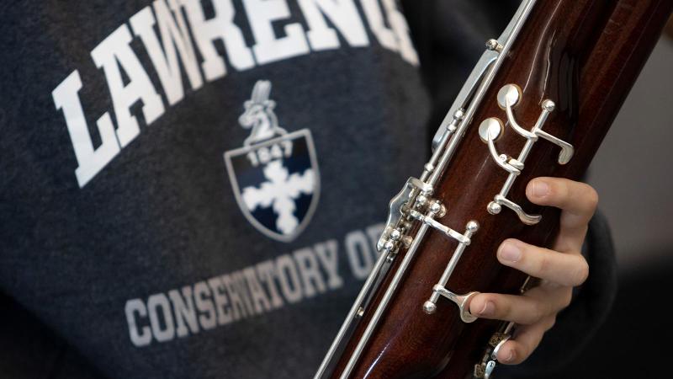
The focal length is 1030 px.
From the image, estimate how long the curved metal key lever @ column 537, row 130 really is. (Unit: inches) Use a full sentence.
Measured end to end, the curved metal key lever @ column 537, row 130 is approximately 1.9 in.
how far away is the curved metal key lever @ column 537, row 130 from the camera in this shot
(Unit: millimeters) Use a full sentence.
The distance between the lens and the curved metal key lever @ column 537, row 130 is 485 mm.
